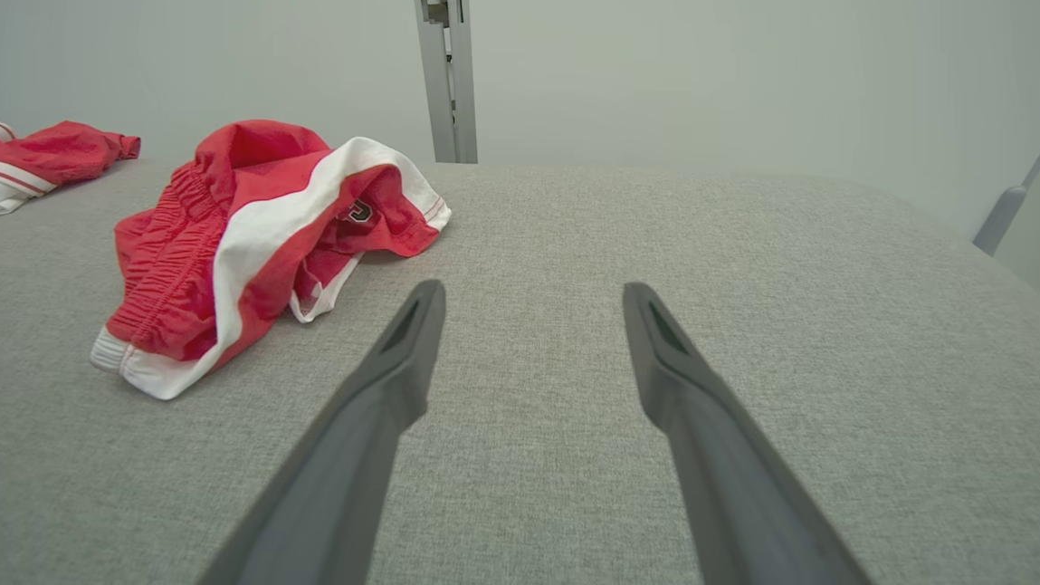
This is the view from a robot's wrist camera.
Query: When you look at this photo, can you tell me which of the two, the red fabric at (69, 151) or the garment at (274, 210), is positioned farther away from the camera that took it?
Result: the red fabric
